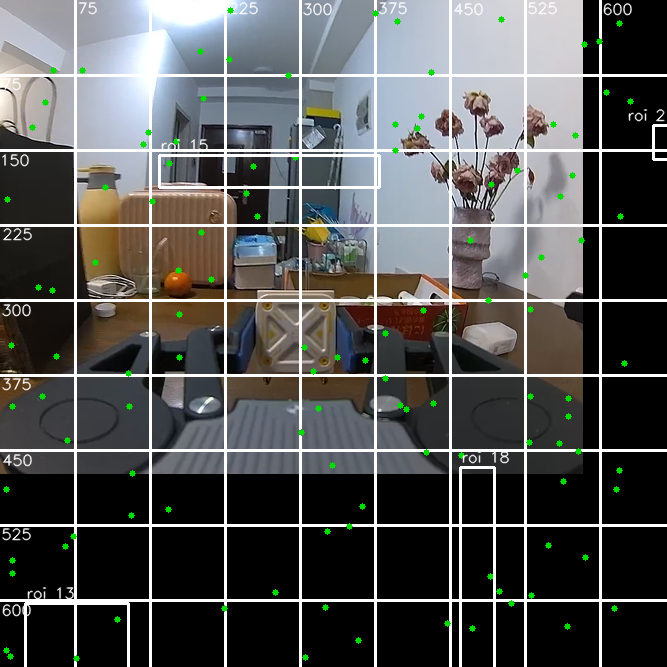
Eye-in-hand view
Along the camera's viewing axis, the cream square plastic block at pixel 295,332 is thirteen centimetres out.
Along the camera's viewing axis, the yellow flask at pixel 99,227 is sixty-eight centimetres out.
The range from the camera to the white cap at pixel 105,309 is fifty centimetres.
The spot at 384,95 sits two hundred centimetres from the camera.
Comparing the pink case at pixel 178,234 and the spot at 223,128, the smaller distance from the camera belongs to the pink case at pixel 178,234.
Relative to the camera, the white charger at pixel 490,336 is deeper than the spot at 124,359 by thirty-two centimetres.
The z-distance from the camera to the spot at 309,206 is two hundred ninety-five centimetres.
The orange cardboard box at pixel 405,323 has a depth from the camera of forty-six centimetres.
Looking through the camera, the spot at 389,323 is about forty-six centimetres away.
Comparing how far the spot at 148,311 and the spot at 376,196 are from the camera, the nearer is the spot at 148,311.
